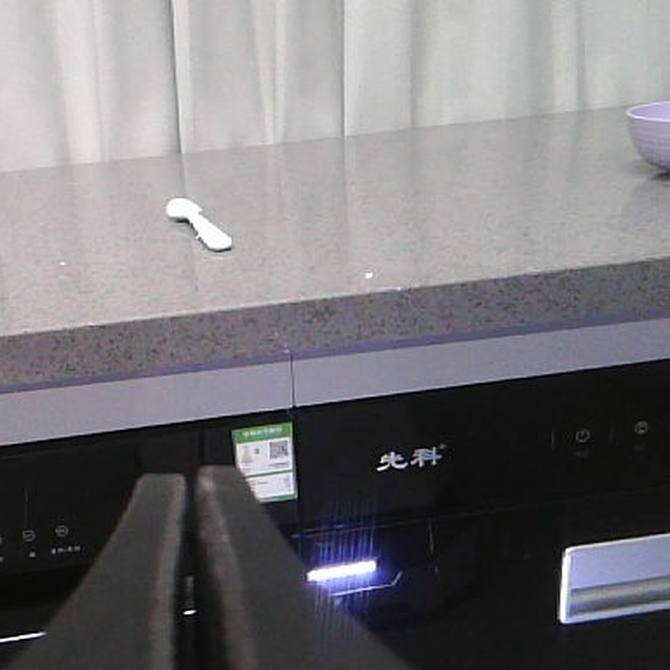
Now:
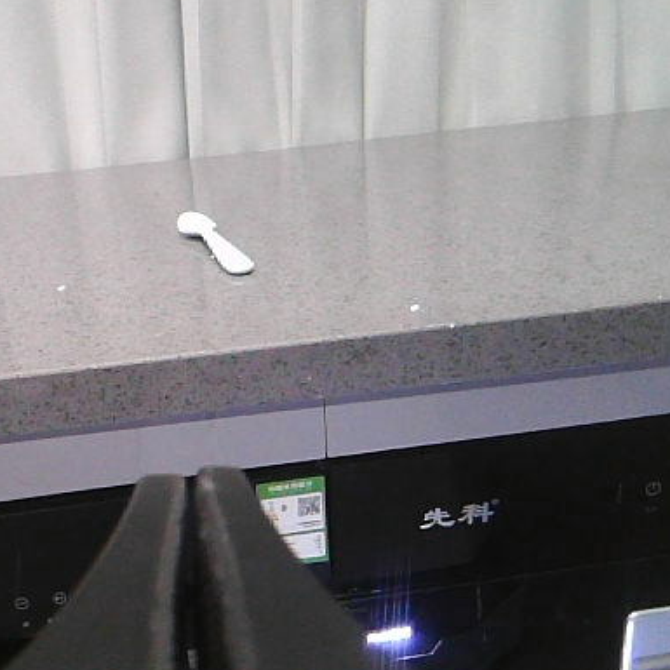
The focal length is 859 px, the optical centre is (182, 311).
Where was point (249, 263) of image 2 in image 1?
[229, 241]
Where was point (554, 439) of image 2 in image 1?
[492, 390]
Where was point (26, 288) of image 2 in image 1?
[31, 264]
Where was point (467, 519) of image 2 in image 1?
[418, 462]
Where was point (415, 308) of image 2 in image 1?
[369, 276]
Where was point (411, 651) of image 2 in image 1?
[375, 583]
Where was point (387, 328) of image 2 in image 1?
[343, 291]
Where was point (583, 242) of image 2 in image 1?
[524, 221]
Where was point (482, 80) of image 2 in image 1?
[453, 81]
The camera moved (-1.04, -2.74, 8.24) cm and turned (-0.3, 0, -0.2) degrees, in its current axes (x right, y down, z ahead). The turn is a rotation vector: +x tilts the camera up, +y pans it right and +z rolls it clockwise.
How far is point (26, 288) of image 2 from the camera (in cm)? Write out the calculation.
Same point in image 1: (31, 264)
Lens distortion: small
Without the rotation = (31, 264) rotated by (0.3, 0, 0.2) degrees = (31, 259)
Parallax in y = 259 - 288 = -29 px
Pixels from centre = 259 - 311 = -52 px
Depth = (focal length · move down - pixels from centre · move ahead) / parallax = (859 · (-2.74) - (-52) · 8.24) / (-29) = (-2353.66 - (-428.48)) / (-29) = -1925.18 / (-29) = 66.4 cm
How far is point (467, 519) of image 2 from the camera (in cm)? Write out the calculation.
Same point in image 1: (418, 462)
Lens distortion: small
Without the rotation = (418, 462) rotated by (0.3, 0, 0.2) degrees = (417, 458)
Parallax in y = 458 - 519 = -61 px
Pixels from centre = 458 - 311 = 147 px
Depth = (focal length · move down - pixels from centre · move ahead) / parallax = (859 · (-2.74) - 147 · 8.24) / (-61) = (-2353.66 - 1211.28) / (-61) = -3564.94 / (-61) = 58.4 cm
